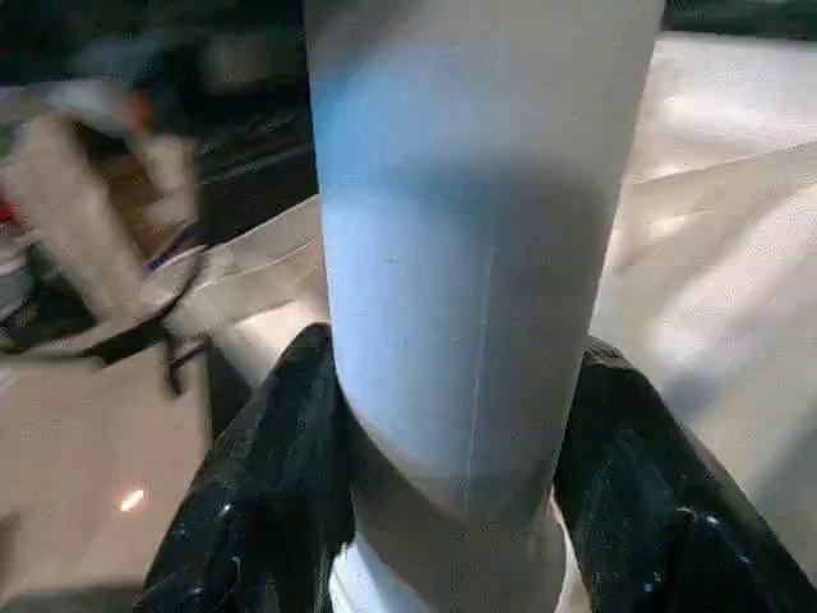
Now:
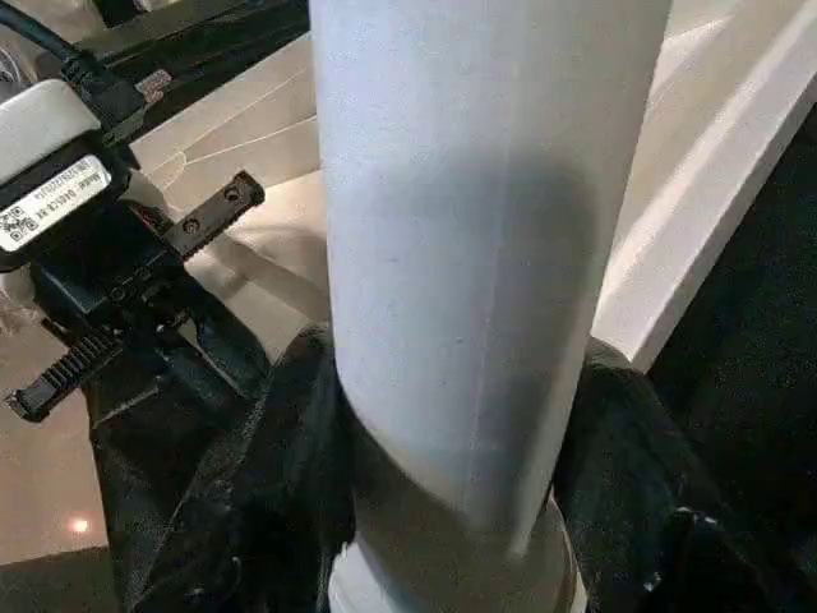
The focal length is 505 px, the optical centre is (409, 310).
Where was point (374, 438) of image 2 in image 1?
on the gripper
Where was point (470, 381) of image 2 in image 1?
moved
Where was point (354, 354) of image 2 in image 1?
on the gripper
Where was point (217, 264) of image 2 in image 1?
hidden
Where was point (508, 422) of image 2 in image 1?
on the gripper
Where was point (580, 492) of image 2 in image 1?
on the gripper
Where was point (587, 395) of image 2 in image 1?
on the gripper
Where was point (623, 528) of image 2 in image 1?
on the gripper
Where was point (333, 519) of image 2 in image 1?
on the gripper
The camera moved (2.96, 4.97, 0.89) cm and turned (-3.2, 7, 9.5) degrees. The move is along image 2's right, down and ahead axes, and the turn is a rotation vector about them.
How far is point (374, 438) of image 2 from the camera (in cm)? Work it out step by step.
In image 1: it moves with the camera, so can't triangulate
Estimated depth: about 7.0 cm
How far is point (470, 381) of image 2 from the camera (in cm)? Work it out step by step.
In image 1: it moved, so can't triangulate
Estimated depth: about 6.1 cm
